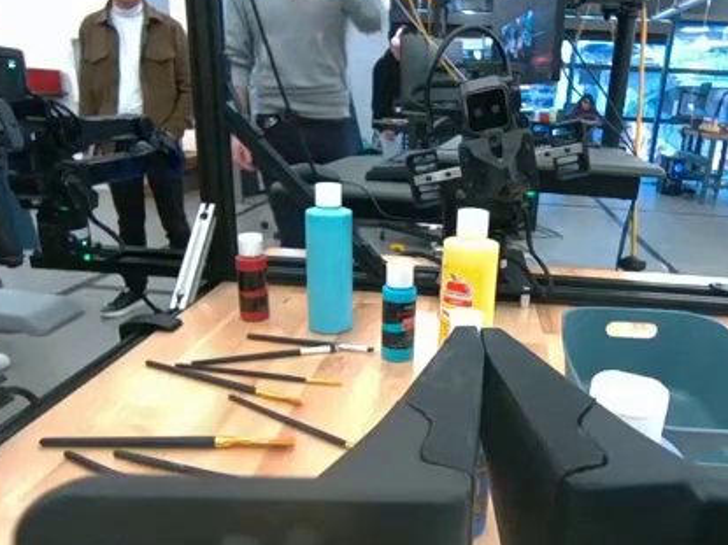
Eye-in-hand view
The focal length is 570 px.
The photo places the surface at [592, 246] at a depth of 367 cm.
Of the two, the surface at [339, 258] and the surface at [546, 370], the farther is the surface at [339, 258].
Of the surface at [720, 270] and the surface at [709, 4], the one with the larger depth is the surface at [709, 4].
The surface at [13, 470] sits 42 cm from the camera.
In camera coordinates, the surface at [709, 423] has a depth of 45 cm.
